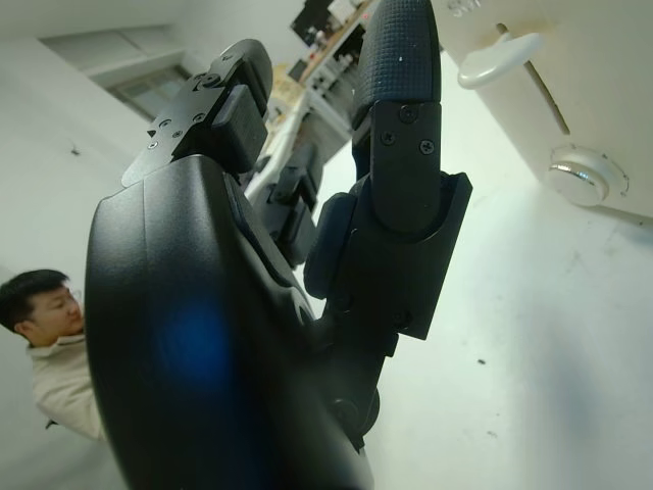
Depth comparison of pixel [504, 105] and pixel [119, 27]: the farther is pixel [119, 27].
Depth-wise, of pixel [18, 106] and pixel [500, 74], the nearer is pixel [500, 74].
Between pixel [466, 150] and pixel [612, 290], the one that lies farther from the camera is pixel [466, 150].
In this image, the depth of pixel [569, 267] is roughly 17.8cm.
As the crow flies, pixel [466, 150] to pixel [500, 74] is 23.9cm.
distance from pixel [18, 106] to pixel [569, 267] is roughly 332.9cm
